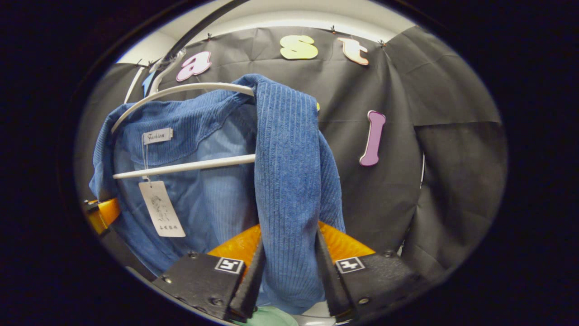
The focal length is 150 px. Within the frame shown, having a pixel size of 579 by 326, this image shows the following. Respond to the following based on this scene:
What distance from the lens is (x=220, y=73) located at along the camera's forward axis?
0.475 m

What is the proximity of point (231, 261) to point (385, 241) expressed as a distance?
3.390 ft

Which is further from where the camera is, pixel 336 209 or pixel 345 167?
pixel 345 167

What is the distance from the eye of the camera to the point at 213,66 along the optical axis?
457mm

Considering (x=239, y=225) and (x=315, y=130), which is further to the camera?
(x=239, y=225)

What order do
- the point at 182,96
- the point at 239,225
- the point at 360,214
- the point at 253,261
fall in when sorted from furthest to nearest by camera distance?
1. the point at 360,214
2. the point at 182,96
3. the point at 239,225
4. the point at 253,261

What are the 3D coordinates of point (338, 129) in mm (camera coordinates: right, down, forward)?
(196, -175, 561)

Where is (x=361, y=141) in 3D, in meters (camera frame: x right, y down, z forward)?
(0.311, -0.127, 0.574)

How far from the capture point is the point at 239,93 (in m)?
0.113

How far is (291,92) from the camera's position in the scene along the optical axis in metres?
0.086

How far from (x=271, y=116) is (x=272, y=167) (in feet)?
0.116

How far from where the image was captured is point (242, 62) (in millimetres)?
482

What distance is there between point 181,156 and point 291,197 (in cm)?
12.5

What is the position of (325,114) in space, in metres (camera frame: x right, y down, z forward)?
(0.142, -0.240, 0.548)

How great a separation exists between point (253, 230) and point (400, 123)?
0.838 meters

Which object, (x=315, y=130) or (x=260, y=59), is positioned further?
(x=260, y=59)

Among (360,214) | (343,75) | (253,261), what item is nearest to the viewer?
(253,261)

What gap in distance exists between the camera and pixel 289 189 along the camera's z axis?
86mm

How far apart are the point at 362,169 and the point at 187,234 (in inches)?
25.70

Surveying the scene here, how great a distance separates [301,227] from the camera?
0.090m

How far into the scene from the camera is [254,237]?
0.104 metres

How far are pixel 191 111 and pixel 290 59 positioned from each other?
642mm

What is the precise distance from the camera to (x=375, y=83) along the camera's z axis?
1.793 ft
